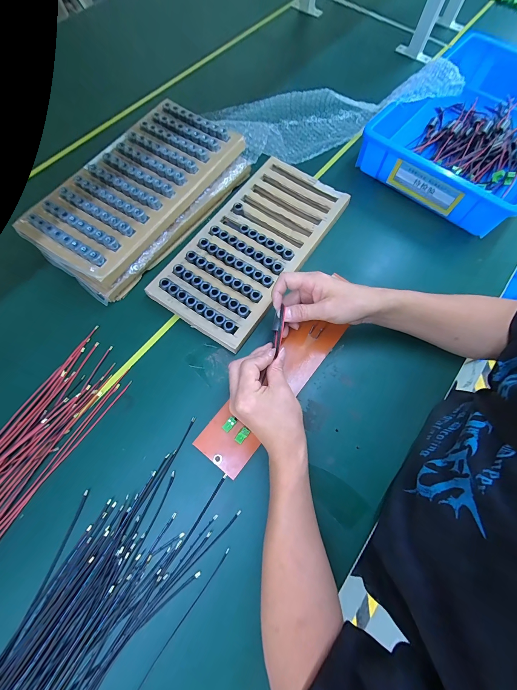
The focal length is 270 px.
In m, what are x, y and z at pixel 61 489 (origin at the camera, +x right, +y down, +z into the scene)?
(-0.249, 0.183, 0.338)

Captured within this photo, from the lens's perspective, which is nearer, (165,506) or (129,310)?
(165,506)

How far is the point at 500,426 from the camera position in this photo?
0.25m

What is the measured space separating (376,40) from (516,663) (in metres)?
1.15

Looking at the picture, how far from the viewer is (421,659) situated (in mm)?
182

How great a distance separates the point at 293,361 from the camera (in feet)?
1.32

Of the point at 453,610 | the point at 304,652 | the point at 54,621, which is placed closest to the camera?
the point at 453,610

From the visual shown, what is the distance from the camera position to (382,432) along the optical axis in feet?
1.27

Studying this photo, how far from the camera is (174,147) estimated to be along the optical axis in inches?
18.29

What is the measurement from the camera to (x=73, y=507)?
1.092 feet

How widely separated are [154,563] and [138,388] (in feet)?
0.71

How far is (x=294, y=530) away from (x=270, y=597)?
6.5 cm

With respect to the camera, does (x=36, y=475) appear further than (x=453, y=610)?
Yes

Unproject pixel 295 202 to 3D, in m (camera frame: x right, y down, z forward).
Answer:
(0.067, -0.261, 0.500)

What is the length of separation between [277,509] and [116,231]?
43.5cm

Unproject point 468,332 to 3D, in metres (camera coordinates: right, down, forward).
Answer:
(0.285, -0.016, 0.370)

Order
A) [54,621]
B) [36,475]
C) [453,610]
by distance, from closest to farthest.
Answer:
[453,610]
[54,621]
[36,475]

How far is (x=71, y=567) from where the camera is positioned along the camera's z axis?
0.31 meters

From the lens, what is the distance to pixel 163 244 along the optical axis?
445mm

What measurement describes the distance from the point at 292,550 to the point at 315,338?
0.27m

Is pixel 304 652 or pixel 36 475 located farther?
pixel 36 475

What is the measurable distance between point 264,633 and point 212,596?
0.08 m

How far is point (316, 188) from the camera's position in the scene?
1.669 ft
